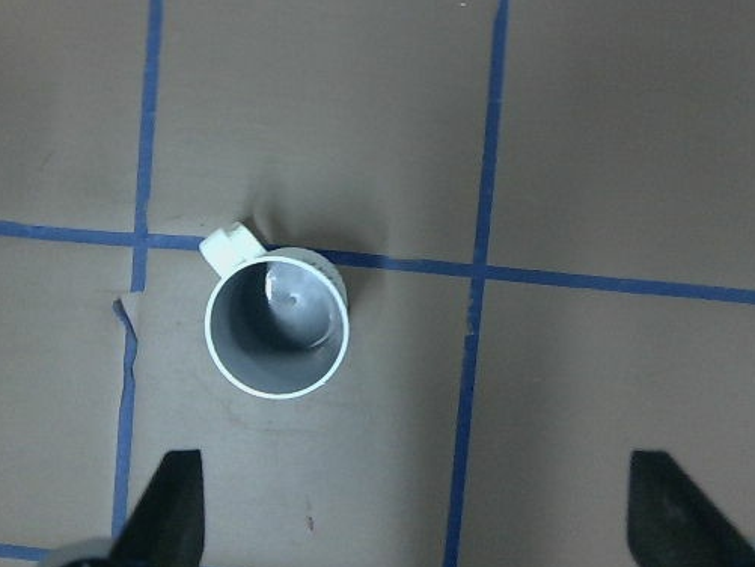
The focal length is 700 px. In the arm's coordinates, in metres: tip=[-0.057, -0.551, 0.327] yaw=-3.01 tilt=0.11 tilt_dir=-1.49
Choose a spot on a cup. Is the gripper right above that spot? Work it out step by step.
Cup: pixel (278, 312)
Where the gripper would land: (376, 294)
Offset right in the image ≈ -0.070 m
Offset up in the image ≈ -0.011 m
Image right, in the arm's axes = (cos(yaw), sin(yaw)) = (cos(-3.01), sin(-3.01)) = (-0.991, -0.131)
Image up, in the arm's axes = (-sin(yaw), cos(yaw)) = (0.131, -0.991)
Move = offset right × image right + offset up × image up = -0.070 × (-0.991, -0.131) + (-0.011) × (0.131, -0.991) = (0.068, 0.020) m
Target = tip + move = (-0.057, -0.551) + (0.068, 0.020) = (0.011, -0.531) m
Distance to move = √(0.068² + 0.020²) = 0.071 m
Lined up (within 0.02 m)? 0.071 ≥ 0.02, so no
